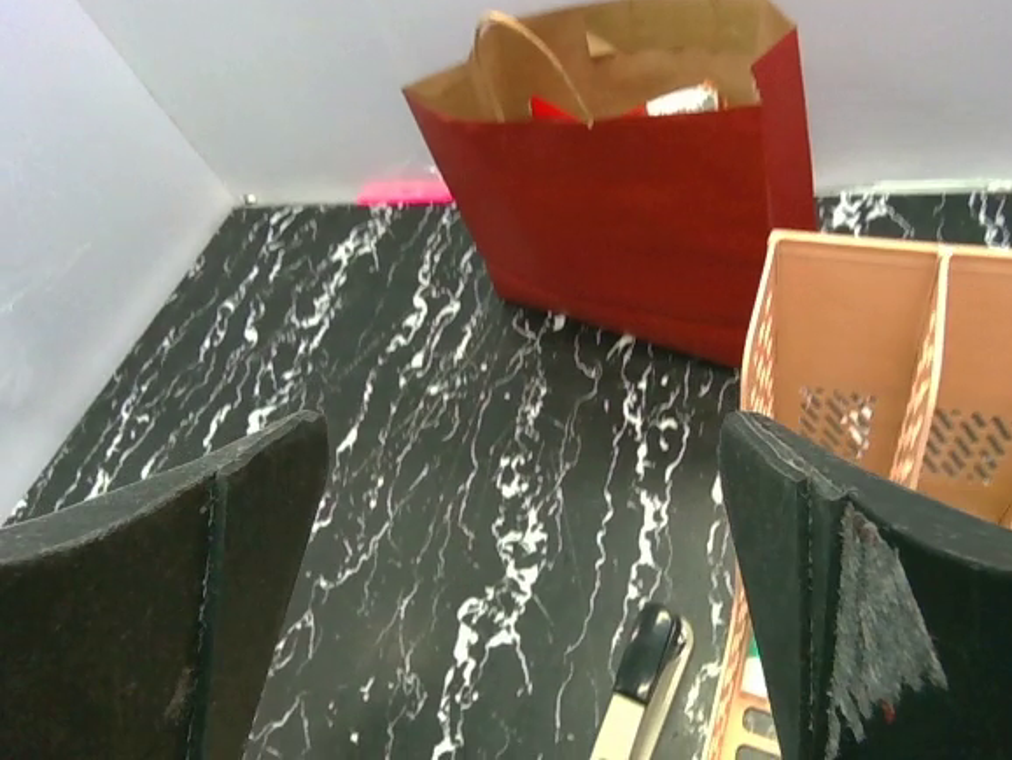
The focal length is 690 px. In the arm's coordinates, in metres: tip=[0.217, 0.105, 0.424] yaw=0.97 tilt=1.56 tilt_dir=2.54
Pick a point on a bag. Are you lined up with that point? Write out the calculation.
Bag: at (620, 221)
Where the gripper would land if lowered vertically: (706, 744)
Gap right in the image ≈ -0.001 m
Gap up in the image ≈ 0.332 m
Image right, in the arm's axes = (cos(yaw), sin(yaw)) = (cos(0.97), sin(0.97)) = (0.565, 0.825)
Image up, in the arm's axes = (-sin(yaw), cos(yaw)) = (-0.825, 0.565)
Move = gap right · image right + gap up · image up = -0.001 · (0.565, 0.825) + 0.332 · (-0.825, 0.565) = (-0.274, 0.187) m
Target = tip + move = (0.217, 0.105) + (-0.274, 0.187) = (-0.057, 0.292) m
Length of the move = √((-0.274)² + 0.187²) = 0.332 m
Lined up (within 0.02 m)? 0.332 ≥ 0.02, so no
